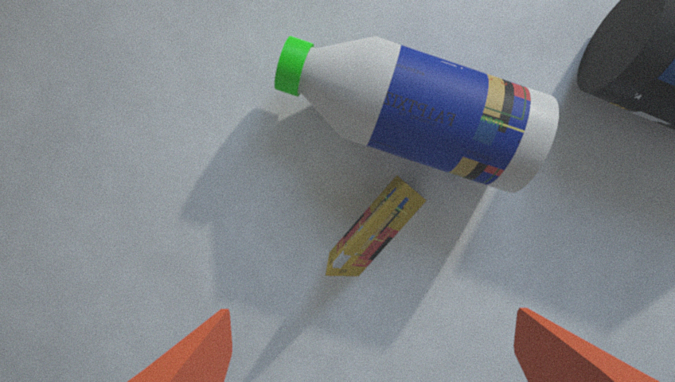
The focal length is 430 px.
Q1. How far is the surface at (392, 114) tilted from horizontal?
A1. about 19°

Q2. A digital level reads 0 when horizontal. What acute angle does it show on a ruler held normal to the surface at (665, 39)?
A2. about 81°

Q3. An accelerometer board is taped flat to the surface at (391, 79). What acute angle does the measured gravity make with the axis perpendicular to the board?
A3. about 14°

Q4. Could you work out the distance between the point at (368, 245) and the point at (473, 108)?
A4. about 9.7 centimetres

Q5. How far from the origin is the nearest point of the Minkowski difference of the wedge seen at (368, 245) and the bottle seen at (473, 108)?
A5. about 1.2 centimetres

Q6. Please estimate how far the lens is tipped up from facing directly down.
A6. about 8°

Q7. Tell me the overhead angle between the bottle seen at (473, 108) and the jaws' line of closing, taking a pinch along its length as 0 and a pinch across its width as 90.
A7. about 19°

